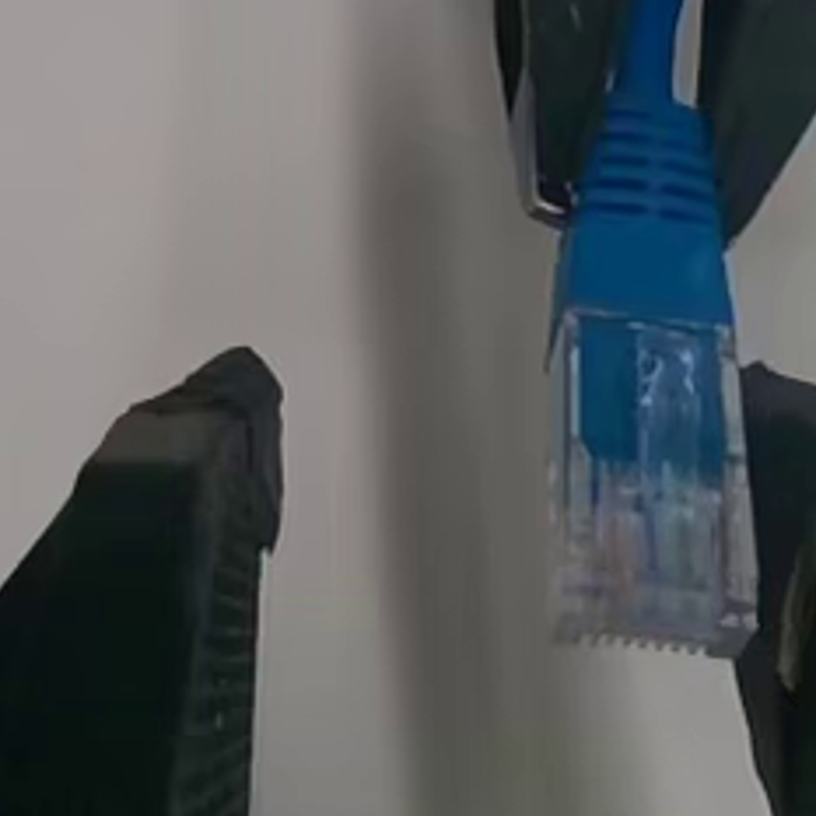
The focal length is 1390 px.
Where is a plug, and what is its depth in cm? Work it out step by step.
Location: (649, 464)
Endpoints: (551, 372), (737, 372)
Size in pixels = 737 - 551 = 186 px
Actual size ~ 1.1 cm
Depth = focal length * actual size / size in pixels = 1390 * 1.1 / 186 = 8.2 cm
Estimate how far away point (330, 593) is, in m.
0.179
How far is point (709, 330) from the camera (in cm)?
8.4
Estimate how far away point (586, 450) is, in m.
0.078
